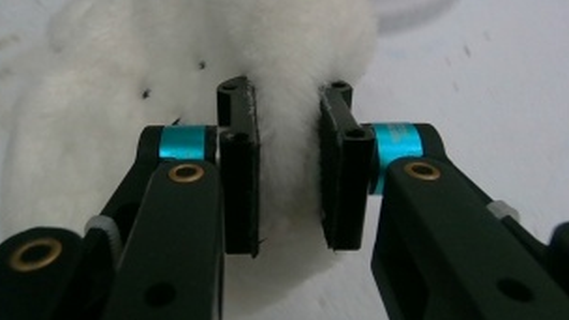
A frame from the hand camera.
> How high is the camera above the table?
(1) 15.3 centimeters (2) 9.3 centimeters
1
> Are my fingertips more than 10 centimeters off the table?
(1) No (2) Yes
1
